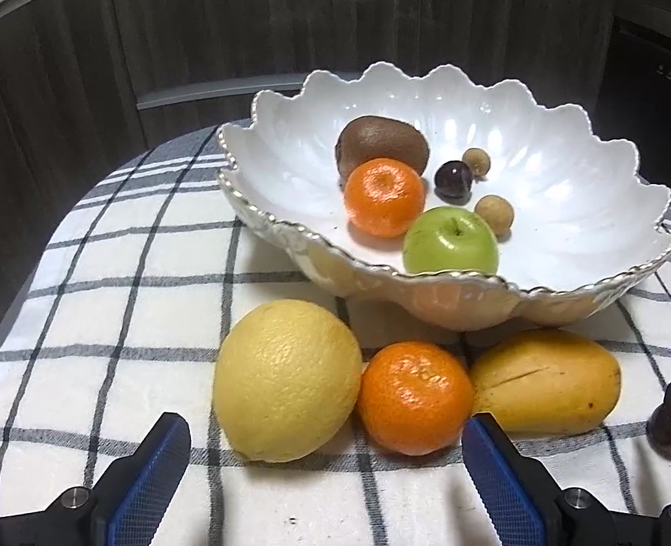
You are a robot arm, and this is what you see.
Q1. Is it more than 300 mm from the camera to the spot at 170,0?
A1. yes

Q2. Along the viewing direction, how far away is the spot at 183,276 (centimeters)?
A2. Estimated at 23.0 cm.

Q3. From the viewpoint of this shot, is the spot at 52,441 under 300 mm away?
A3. yes

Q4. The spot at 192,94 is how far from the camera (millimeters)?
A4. Depth: 734 mm.

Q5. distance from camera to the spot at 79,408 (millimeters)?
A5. That's 161 mm.

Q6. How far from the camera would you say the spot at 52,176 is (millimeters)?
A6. It's roughly 827 mm from the lens.

